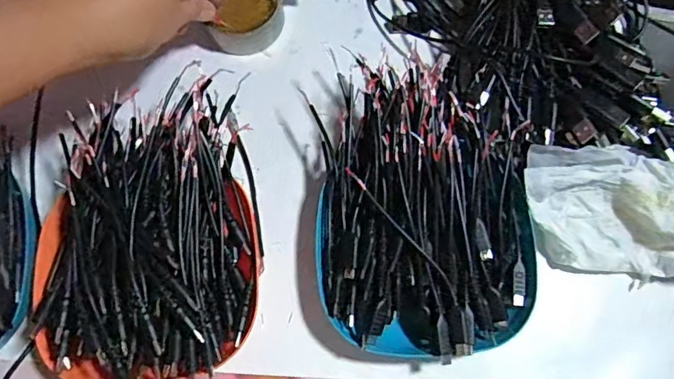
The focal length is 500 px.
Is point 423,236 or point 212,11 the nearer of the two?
point 423,236

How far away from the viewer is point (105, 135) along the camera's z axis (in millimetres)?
331

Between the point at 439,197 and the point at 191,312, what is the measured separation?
166 mm

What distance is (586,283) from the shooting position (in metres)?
0.427

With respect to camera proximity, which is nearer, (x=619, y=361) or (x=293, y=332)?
(x=293, y=332)

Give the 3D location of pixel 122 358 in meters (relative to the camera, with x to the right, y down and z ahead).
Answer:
(-0.123, 0.097, 0.296)

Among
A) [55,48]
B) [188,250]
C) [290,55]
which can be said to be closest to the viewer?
[55,48]

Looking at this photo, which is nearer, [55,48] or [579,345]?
[55,48]

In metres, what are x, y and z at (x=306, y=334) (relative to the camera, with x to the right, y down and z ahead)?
(-0.020, 0.098, 0.340)

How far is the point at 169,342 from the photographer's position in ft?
0.984

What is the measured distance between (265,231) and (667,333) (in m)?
0.293

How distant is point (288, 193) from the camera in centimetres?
36.7

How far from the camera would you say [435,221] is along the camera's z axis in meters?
0.318

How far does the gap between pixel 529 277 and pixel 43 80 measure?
297 mm

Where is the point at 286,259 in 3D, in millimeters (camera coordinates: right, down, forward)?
(-35, 49, 352)

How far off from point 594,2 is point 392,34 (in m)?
0.150

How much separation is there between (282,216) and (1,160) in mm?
187

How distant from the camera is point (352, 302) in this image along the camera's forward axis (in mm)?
311

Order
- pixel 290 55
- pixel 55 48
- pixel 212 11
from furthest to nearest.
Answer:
1. pixel 290 55
2. pixel 212 11
3. pixel 55 48

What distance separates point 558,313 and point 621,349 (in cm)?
6.8

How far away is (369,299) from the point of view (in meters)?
0.318

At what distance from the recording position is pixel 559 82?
343 millimetres

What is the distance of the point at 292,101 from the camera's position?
38.7 cm
